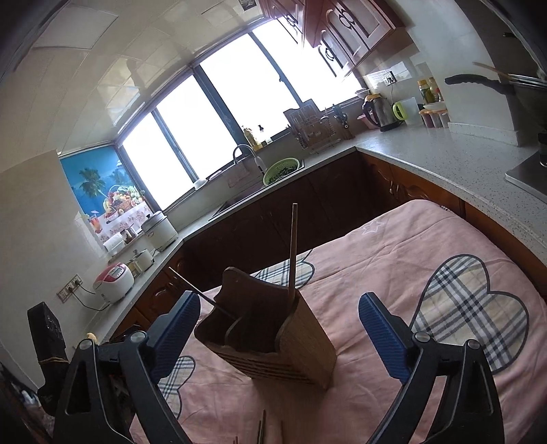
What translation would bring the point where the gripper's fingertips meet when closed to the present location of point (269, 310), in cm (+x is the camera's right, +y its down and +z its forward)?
(-1.0, 5.0, 10.0)

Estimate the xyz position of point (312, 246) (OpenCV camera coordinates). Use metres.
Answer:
(0.251, 0.090, 1.499)

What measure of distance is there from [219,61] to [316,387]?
2378 millimetres

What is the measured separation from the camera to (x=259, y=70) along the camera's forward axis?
5.079 ft

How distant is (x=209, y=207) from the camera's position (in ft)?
6.556

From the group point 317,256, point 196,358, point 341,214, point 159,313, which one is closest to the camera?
point 196,358

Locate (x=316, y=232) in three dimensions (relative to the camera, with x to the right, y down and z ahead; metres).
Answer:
(0.266, -0.012, 1.446)

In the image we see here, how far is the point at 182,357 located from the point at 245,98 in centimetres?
203.6

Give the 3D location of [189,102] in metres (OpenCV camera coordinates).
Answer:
(-0.899, -1.330, 1.691)

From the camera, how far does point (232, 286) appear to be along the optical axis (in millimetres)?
236

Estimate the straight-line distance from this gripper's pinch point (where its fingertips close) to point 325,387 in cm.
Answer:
17.4

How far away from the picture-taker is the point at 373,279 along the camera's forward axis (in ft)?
1.035

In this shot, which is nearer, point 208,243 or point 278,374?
point 278,374

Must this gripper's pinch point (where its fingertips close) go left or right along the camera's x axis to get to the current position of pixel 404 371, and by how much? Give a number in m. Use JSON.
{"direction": "right", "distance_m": 0.048}

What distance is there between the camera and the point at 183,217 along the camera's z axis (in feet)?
6.848

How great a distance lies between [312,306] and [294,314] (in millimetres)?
171

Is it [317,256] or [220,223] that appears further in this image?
[220,223]

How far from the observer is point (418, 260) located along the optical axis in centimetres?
28.4

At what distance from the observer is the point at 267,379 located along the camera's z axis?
0.825 ft

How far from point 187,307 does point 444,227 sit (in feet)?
1.325

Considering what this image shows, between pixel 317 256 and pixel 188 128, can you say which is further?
pixel 188 128

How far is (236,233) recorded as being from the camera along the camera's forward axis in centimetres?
148.7

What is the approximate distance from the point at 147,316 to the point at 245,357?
110.7 centimetres

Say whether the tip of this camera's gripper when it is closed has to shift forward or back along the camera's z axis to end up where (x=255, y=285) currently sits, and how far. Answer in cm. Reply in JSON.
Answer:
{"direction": "forward", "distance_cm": 9.1}

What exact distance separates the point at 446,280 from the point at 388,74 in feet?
5.345

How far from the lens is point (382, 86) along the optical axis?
1.277 meters

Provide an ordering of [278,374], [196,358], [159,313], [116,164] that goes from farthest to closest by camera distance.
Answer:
[116,164], [159,313], [196,358], [278,374]
